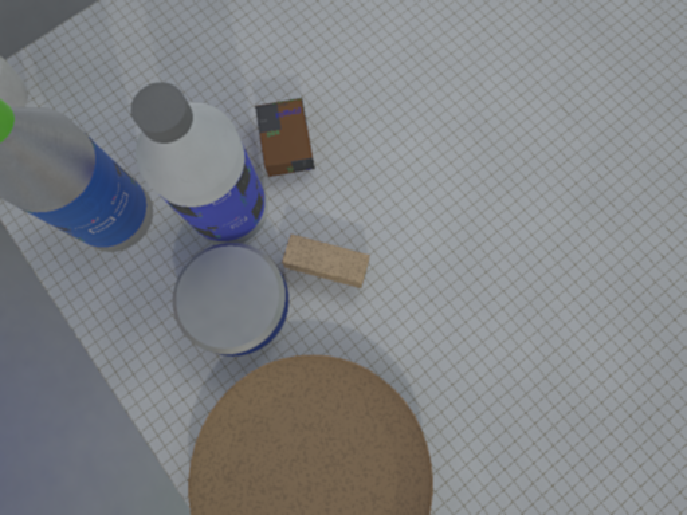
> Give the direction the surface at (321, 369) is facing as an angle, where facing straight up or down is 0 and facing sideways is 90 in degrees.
34
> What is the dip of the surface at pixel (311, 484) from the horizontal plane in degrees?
0
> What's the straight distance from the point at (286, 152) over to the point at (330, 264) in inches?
4.0
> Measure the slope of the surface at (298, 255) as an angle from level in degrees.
0
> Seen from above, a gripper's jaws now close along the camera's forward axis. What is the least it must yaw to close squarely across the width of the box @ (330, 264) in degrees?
16
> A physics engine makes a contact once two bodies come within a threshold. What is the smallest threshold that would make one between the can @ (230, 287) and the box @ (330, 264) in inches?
0.2
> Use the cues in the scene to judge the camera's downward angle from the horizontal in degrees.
76
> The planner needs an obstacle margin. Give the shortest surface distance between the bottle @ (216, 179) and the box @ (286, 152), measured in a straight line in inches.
0.4
